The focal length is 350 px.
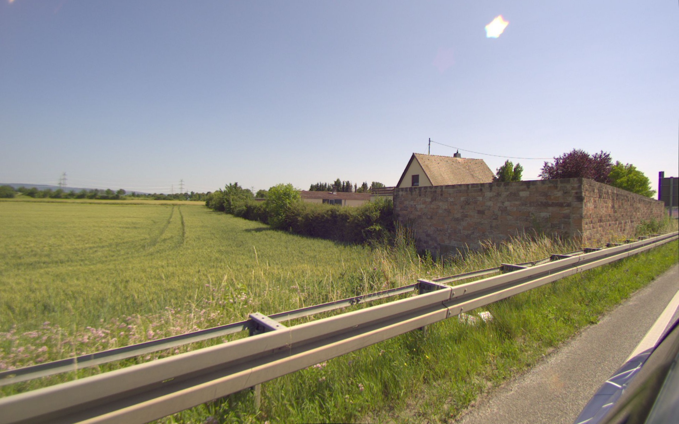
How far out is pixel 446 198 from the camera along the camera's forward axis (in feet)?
47.1

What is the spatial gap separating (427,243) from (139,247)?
14931 mm

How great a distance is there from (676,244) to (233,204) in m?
57.2

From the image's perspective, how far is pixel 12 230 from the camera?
84.7 feet

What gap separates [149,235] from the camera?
2598cm

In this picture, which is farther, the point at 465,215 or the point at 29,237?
the point at 29,237

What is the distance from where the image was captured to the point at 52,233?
24.2 m

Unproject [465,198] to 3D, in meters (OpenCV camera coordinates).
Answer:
(4.98, -0.33, 13.38)

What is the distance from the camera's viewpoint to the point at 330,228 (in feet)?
74.8

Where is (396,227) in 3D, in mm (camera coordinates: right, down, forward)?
(2898, 904, 16624)

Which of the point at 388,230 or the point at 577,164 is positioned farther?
the point at 577,164

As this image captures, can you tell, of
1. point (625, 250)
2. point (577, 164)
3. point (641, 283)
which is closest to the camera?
point (641, 283)

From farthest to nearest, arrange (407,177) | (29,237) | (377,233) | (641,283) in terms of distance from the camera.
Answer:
(407,177) > (29,237) > (377,233) > (641,283)

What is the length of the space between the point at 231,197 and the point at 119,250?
1714 inches

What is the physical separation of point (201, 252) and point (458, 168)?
107 ft

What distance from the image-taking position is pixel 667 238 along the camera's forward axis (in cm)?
1192

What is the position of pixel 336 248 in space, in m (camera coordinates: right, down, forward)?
(0.06, 1.81, 16.43)

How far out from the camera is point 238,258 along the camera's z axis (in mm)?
13472

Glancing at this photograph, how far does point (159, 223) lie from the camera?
39430 millimetres

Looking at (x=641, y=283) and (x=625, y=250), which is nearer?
(x=641, y=283)

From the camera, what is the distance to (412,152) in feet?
131

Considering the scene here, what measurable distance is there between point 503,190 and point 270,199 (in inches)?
813

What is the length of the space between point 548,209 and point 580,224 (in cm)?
96
